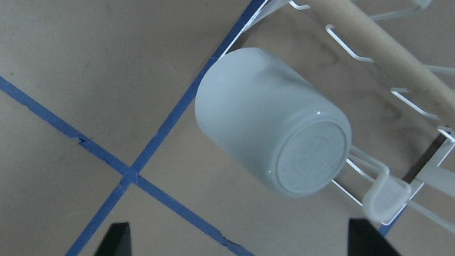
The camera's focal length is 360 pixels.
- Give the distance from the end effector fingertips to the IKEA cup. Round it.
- Distance is 0.07 m.
